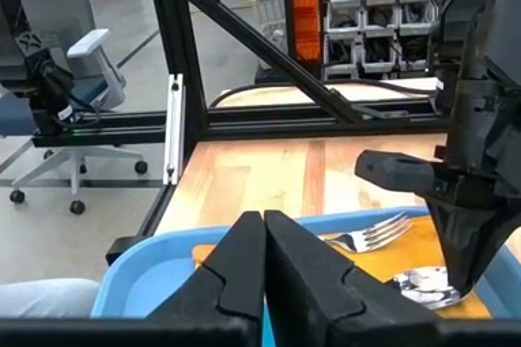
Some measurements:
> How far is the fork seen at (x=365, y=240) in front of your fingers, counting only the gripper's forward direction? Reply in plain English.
25.6 cm forward.
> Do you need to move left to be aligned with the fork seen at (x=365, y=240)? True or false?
false
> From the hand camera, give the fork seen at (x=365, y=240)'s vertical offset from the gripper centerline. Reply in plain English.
Approximately 16.4 cm down.
